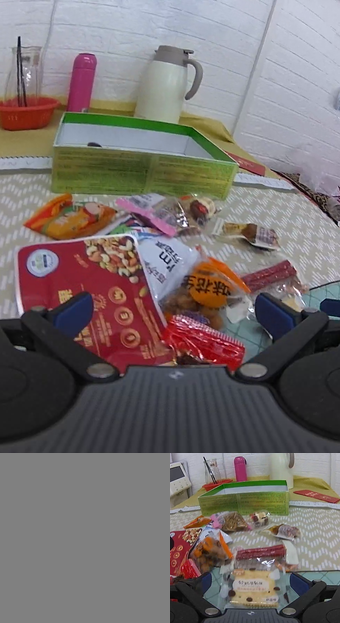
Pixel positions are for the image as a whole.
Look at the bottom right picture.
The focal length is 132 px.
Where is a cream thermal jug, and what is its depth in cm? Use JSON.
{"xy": [281, 464], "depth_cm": 57.1}
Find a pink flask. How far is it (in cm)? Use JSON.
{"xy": [240, 469], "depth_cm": 66.2}
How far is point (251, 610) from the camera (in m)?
0.058
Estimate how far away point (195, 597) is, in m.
0.066
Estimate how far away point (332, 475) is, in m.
0.621
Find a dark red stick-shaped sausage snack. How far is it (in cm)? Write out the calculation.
Location: (261, 552)
Edges: (237, 553), (285, 550)
Size in pixels = sqrt((285 - 237)**2 + (553 - 550)**2) = 48 px
Physical size ~ 7.7 cm
Depth = focal length * physical size / size in pixels = 132 * 7.7 / 48 = 21.2 cm
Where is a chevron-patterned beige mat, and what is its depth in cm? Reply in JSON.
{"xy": [330, 535], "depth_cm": 25.7}
